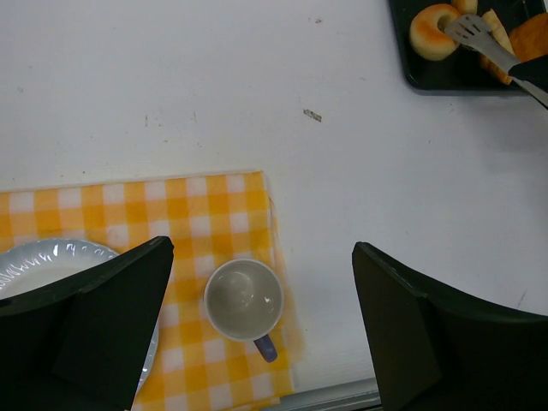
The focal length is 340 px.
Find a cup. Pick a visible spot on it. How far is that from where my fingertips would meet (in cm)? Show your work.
Where the fingertips would meet: at (260, 246), depth ≈ 14.9 cm
Cup: at (244, 293), depth ≈ 39.7 cm
Ahead = object depth - fingertip depth = 39.7 - 14.9 = 24.8 cm
Right of the fingertips ≈ -2.9 cm
Down from the fingertips ≈ 8.3 cm
Distance = √(ahead² + right² + down²) = √(24.8² + (-2.9)² + 8.3²) = 26.3 cm
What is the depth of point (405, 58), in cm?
55.2
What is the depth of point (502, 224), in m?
0.56
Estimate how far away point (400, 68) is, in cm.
56.2
